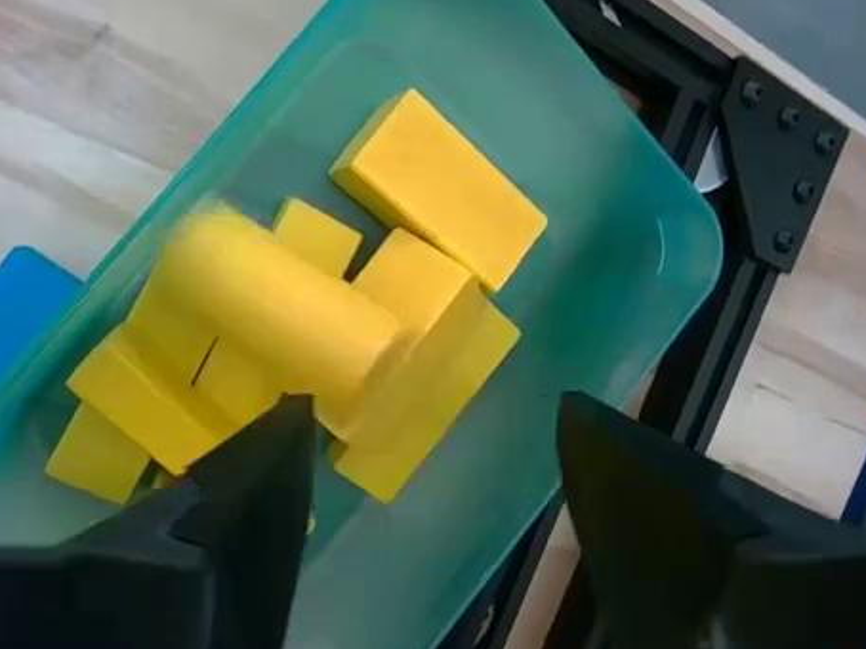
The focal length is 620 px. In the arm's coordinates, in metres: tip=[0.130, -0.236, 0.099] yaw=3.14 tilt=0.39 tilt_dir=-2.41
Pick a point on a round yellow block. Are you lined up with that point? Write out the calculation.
Round yellow block: at (269, 314)
Spot straight below the gripper: (348, 363)
Error right in the image ≈ -0.020 m
Error up in the image ≈ 0.013 m
Image right, in the arm's axes = (cos(yaw), sin(yaw)) = (cos(3.14), sin(3.14)) = (-1.000, 0.002)
Image up, in the arm's axes = (-sin(yaw), cos(yaw)) = (-0.002, -1.000)
Move = error right · image right + error up · image up = -0.020 · (-1.000, 0.002) + 0.013 · (-0.002, -1.000) = (0.020, -0.013) m
New position = tip + move = (0.130, -0.236) + (0.020, -0.013) = (0.150, -0.249) m
Distance to move = √(0.020² + (-0.013)²) = 0.024 m
Lined up (within 0.02 m)? 0.024 ≥ 0.02, so no
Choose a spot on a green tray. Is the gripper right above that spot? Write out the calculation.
Green tray: at (651, 218)
Spot straight below the gripper: (348, 363)
Error right in the image ≈ 0.096 m
Error up in the image ≈ 0.040 m
Image right, in the arm's axes = (cos(yaw), sin(yaw)) = (cos(3.14), sin(3.14)) = (-1.000, 0.002)
Image up, in the arm's axes = (-sin(yaw), cos(yaw)) = (-0.002, -1.000)
Move = error right · image right + error up · image up = 0.096 · (-1.000, 0.002) + 0.040 · (-0.002, -1.000) = (-0.096, -0.040) m
New position = tip + move = (0.130, -0.236) + (-0.096, -0.040) = (0.034, -0.276) m
Distance to move = √((-0.096)² + (-0.040)²) = 0.104 m
Lined up (within 0.02 m)? 0.104 ≥ 0.02, so no
